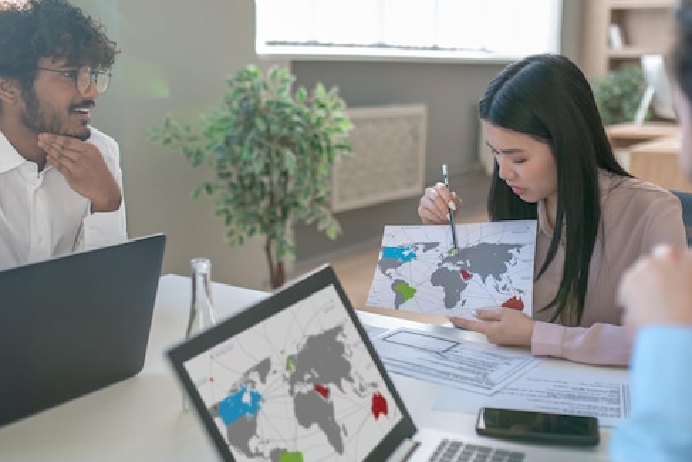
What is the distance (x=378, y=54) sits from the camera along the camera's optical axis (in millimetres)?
4464

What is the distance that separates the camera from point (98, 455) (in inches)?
41.2

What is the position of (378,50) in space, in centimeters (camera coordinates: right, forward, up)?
(18, 457, 102)

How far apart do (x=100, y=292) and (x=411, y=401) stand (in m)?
0.48

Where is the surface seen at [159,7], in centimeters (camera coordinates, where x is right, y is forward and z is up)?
(-73, 318, 87)

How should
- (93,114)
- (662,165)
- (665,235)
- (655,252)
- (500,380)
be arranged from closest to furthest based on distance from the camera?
1. (655,252)
2. (500,380)
3. (665,235)
4. (93,114)
5. (662,165)

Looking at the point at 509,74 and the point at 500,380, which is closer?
the point at 500,380

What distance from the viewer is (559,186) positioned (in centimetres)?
157

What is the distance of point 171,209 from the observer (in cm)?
336

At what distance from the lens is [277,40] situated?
155 inches

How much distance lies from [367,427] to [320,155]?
7.45ft

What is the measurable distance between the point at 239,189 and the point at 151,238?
6.36 ft

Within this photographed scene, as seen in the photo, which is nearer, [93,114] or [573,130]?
[573,130]

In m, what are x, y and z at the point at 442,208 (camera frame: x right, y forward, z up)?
(0.20, 1.70, 0.05)

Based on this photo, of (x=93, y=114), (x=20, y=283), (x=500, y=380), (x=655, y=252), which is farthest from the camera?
(x=93, y=114)

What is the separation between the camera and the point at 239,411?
0.83m

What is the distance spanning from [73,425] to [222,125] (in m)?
2.07

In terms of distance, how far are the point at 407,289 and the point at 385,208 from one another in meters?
3.32

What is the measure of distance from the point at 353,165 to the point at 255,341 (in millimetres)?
3444

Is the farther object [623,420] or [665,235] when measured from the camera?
[665,235]

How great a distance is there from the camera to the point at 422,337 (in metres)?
1.48

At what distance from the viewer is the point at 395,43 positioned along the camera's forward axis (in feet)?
15.5

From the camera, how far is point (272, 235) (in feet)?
10.5
